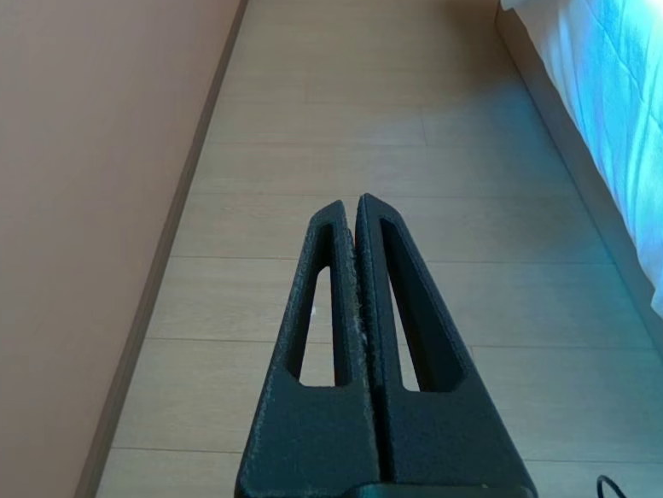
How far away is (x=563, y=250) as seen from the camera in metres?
1.091

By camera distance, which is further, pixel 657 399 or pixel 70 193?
pixel 657 399

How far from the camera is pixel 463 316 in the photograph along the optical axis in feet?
3.209

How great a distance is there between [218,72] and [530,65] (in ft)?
2.700

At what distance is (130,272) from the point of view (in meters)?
0.888

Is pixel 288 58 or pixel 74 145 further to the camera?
pixel 288 58

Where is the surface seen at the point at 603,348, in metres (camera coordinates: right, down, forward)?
(0.447, 0.163, 0.936)

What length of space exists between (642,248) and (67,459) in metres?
0.731

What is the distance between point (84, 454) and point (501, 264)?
0.772 meters

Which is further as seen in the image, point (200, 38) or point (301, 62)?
point (301, 62)

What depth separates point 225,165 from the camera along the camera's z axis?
4.144ft

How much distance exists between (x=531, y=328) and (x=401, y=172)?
1.505ft

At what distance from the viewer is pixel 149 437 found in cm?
80.9

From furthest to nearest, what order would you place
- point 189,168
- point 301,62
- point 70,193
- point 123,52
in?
point 301,62
point 189,168
point 123,52
point 70,193

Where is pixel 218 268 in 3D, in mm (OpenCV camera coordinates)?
(-214, 37, 1041)

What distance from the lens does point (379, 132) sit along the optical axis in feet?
4.485

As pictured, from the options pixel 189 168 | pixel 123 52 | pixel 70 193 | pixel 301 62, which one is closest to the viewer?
pixel 70 193

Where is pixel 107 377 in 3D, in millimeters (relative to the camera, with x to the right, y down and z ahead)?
(-330, 189, 804)

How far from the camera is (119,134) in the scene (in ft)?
2.727

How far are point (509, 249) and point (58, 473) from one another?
2.780 ft

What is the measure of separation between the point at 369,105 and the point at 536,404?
2.878ft

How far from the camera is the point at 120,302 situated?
2.788 ft

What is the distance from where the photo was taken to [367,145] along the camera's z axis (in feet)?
4.352
